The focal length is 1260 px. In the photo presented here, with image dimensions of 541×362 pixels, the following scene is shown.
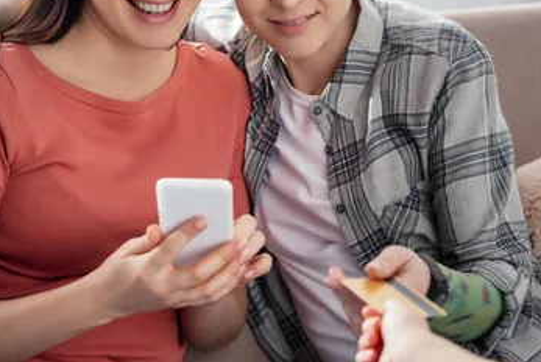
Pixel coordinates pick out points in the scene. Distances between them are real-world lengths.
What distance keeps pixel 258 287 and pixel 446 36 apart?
42cm

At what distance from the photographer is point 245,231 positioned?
4.75 ft

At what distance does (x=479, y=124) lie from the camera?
62.3 inches

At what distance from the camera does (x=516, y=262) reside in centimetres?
160

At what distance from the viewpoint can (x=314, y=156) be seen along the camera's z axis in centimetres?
165

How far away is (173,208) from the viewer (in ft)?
4.48

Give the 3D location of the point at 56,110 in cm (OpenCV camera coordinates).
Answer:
(-26, -9, 151)

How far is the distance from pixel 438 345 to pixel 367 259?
514 mm

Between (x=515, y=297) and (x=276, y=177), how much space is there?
0.34 metres

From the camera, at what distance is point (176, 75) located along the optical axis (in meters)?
1.62

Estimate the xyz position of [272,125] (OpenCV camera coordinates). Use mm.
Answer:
(2, -73, 1658)

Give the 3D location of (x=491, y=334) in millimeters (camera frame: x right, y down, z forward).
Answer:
(280, 194, 1602)

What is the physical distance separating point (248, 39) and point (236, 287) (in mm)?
339

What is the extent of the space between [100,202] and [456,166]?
44cm

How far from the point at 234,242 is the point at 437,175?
32 centimetres

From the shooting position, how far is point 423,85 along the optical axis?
5.22ft

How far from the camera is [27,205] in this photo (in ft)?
4.92

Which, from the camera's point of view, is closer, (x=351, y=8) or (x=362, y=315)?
(x=362, y=315)

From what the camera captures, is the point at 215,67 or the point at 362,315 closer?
the point at 362,315

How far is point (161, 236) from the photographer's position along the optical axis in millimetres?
1385
